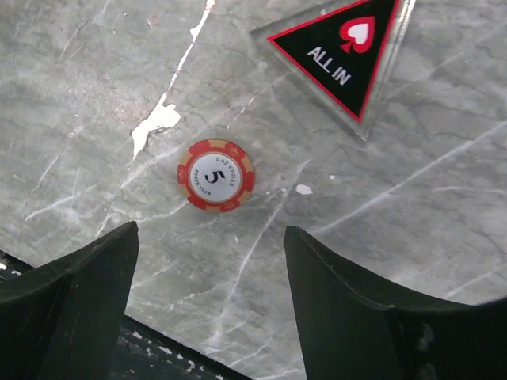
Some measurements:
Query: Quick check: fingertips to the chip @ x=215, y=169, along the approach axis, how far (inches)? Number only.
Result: 1.5
